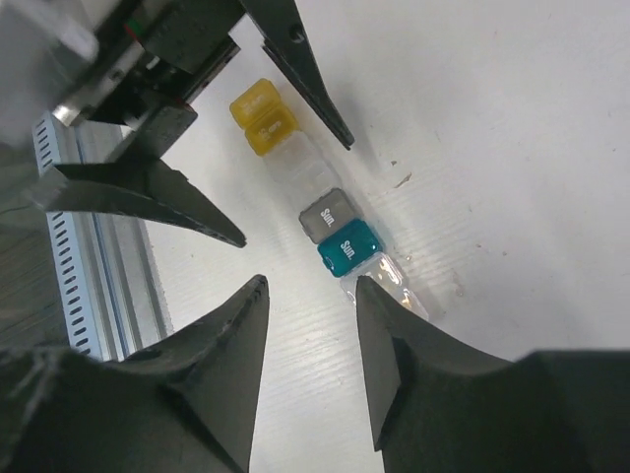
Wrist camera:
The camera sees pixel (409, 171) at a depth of 11in.
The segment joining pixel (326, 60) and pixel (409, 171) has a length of 5in.
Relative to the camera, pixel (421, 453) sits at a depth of 3in.
